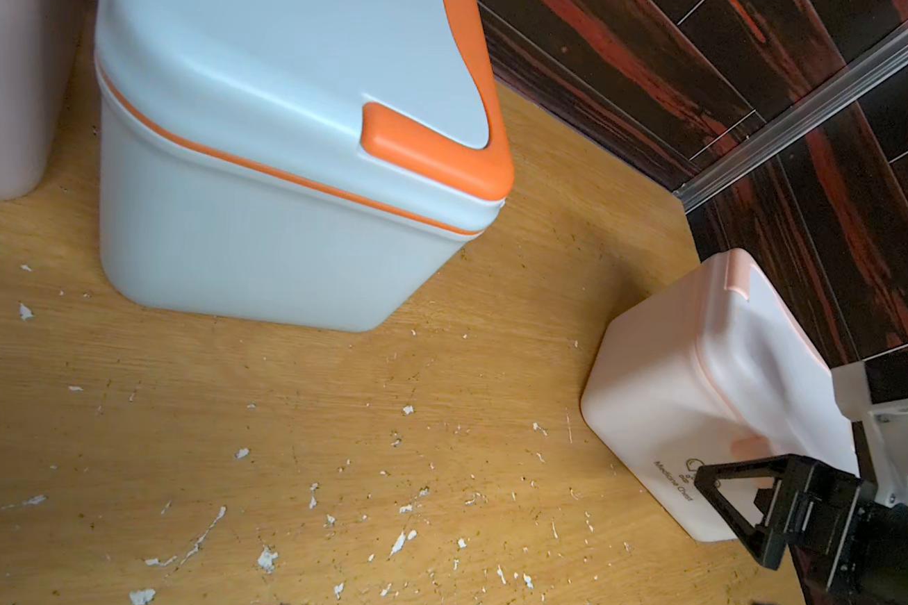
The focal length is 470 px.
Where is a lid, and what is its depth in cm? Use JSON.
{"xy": [307, 58], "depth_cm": 16.1}
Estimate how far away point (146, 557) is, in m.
0.210
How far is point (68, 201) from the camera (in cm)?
23.5
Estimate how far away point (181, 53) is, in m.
0.136
